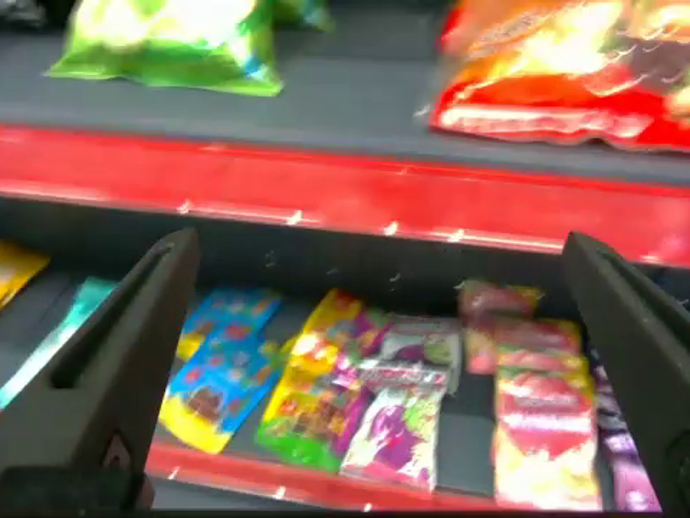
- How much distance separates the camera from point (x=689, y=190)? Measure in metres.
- 0.232 m
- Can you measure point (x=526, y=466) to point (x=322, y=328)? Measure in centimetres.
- 30.4 cm
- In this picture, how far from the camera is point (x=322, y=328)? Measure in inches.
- 26.0 in
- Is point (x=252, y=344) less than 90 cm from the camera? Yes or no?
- Yes
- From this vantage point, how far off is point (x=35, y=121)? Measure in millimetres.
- 279 mm
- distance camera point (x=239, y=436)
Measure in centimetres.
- 55.0 cm
